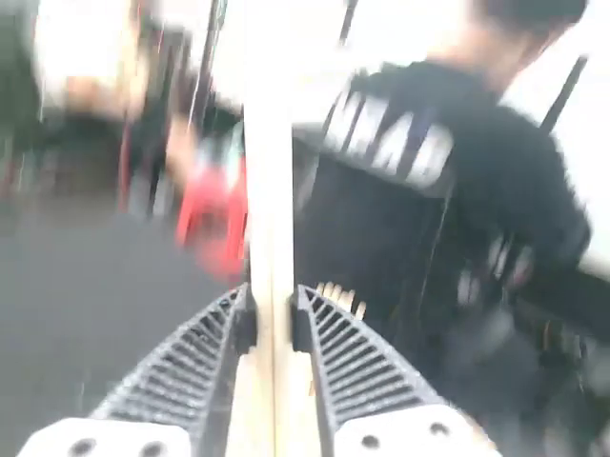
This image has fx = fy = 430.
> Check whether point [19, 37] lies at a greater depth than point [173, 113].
Nope.
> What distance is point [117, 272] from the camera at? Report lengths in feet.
1.9 feet.
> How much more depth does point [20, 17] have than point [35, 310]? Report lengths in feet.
3.4 feet.
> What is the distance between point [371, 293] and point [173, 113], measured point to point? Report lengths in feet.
5.4 feet.
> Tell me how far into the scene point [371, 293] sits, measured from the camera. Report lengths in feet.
2.4 feet.
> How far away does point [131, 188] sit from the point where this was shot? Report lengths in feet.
6.8 feet.
